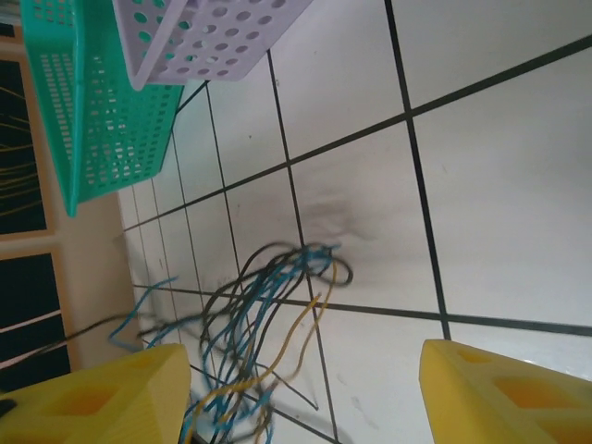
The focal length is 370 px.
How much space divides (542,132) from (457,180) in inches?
1.46

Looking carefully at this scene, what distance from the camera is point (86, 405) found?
0.237 feet

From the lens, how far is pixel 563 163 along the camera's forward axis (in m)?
0.131

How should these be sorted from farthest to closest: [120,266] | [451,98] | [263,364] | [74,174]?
[120,266] → [74,174] → [263,364] → [451,98]

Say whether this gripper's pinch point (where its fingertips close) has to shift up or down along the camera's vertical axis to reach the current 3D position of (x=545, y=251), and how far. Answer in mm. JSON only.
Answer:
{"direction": "up", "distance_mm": 25}

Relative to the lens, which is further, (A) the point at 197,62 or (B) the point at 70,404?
(A) the point at 197,62

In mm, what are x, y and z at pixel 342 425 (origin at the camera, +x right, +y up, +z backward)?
(32, -136, -248)

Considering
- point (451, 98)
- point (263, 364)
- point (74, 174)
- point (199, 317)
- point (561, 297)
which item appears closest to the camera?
point (561, 297)

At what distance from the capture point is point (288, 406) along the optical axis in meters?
0.301

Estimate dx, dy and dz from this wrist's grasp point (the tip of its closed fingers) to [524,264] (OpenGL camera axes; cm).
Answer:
(9.0, 1.9, -5.2)

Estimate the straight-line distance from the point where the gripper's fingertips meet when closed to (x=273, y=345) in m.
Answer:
0.224

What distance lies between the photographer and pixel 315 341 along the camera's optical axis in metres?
0.260

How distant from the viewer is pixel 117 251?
0.718m

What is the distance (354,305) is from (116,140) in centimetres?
28.7

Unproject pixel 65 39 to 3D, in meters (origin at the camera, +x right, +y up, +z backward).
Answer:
(-0.345, 0.279, -0.541)

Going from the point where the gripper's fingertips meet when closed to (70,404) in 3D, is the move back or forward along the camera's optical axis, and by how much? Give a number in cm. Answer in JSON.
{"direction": "back", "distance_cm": 2.5}

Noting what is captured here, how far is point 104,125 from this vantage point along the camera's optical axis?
0.333m

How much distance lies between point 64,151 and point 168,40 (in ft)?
1.083

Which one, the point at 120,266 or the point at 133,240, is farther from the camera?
the point at 120,266

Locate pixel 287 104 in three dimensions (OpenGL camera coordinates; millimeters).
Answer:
(-6, 82, -247)

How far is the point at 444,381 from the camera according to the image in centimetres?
7.8

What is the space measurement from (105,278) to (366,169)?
25.93 inches

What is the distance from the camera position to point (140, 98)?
34.2 cm

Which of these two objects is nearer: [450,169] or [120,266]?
[450,169]

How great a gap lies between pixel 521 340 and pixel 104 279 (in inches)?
28.40

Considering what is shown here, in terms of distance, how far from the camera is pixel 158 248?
0.511 meters
